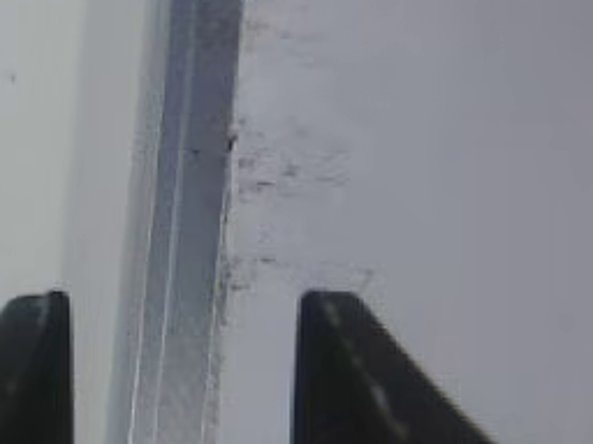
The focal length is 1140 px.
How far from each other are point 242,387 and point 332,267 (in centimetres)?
3.2

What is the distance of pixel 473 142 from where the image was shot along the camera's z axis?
25.5 centimetres

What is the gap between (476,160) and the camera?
0.838ft

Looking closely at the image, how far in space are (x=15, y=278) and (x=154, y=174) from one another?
0.036 m

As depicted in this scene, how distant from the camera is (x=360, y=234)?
9.86 inches

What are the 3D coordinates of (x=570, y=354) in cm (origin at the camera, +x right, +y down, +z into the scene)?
(5.9, 2.8, 26.6)

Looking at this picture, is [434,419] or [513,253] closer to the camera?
[434,419]

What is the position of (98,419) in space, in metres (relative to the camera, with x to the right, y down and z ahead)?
(-0.042, 0.041, 0.244)

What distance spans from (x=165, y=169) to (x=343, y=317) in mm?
132

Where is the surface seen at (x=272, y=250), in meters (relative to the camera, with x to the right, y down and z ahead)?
(-0.005, 0.006, 0.246)

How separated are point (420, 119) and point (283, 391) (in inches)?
2.58

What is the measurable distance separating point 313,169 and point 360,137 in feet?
0.041

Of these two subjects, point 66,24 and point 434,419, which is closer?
point 434,419

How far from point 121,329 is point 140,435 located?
22 mm

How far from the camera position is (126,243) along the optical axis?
0.241m

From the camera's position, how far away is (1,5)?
23.0cm

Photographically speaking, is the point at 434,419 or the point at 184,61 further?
the point at 184,61

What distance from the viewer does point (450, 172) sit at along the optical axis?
25.4 centimetres

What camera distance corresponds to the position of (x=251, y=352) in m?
0.247

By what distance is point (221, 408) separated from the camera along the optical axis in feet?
0.810

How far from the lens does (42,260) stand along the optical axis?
0.779 ft
